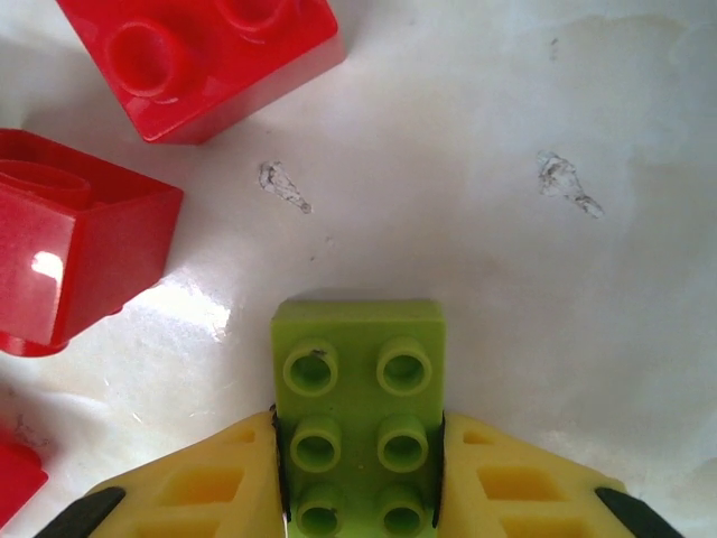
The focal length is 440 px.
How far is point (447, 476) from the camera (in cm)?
6.7
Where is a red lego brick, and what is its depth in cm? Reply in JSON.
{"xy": [191, 66], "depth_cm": 5.8}
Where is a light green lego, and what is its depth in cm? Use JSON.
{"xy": [356, 364], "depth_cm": 8.0}
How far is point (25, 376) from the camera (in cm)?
9.3
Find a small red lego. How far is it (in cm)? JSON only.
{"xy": [24, 476], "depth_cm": 9.2}
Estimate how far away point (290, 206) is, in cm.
8.3
